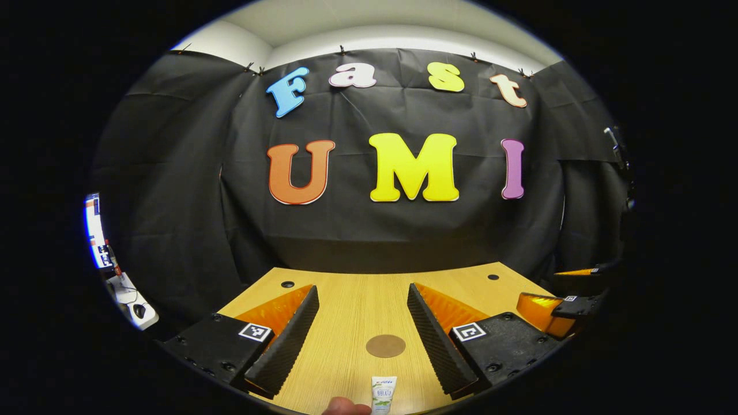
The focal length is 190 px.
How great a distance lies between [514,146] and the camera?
56.6cm

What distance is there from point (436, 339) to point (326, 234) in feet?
2.08

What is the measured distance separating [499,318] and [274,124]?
36.13 inches

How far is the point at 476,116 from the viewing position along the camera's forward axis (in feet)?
2.01

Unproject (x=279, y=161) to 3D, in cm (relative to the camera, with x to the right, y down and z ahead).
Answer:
(-35.7, -23.4, 66.4)

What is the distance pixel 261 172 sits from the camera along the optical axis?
0.67 m

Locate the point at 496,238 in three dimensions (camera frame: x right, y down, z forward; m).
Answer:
(0.573, 0.131, 0.668)

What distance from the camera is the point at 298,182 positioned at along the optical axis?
0.67m

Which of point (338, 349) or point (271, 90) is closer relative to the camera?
point (338, 349)

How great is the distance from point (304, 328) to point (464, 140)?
0.83 meters

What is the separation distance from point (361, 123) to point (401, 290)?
2.358 feet

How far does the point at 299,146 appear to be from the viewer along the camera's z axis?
66.5cm

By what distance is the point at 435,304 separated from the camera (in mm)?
106

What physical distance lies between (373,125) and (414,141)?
0.587 ft

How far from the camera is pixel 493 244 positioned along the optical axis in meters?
0.67

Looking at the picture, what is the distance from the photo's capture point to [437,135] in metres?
0.64

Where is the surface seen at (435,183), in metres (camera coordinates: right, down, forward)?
(0.256, -0.127, 0.661)

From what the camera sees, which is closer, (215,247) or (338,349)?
(338,349)

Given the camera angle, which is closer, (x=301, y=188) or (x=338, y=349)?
(x=338, y=349)

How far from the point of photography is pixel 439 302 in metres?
0.11

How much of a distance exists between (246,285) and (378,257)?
0.66m
